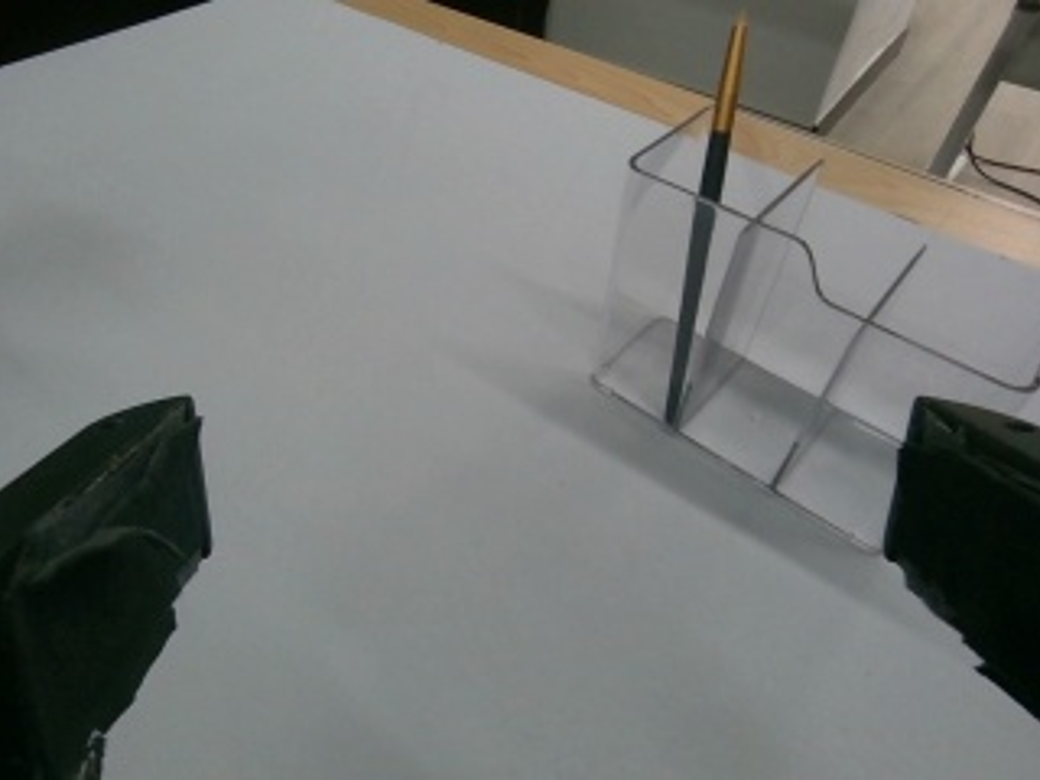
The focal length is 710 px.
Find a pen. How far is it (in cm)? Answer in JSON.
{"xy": [729, 89], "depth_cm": 24.3}
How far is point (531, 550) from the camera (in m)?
0.24
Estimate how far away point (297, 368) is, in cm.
30.2
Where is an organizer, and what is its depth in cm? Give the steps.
Location: (963, 303)
Edges: (612, 273), (1017, 404)
Size in the image = √((1017 − 612)² + (404 − 273)²) = 426 px
Actual size ≈ 12.5 cm
Depth = focal length × actual size ÷ size in the image = 710 × 12.5 ÷ 426 = 20.8 cm
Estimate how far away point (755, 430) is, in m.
0.27
